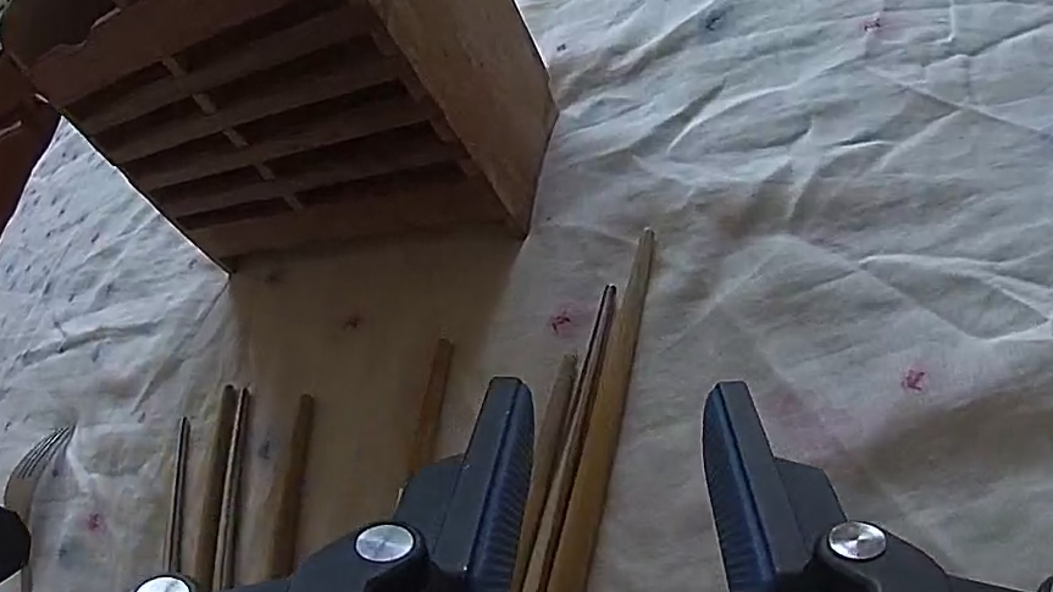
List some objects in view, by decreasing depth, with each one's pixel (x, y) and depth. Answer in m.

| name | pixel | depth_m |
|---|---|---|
| wooden chopstick | [422, 447] | 0.187 |
| wooden chopstick | [203, 565] | 0.183 |

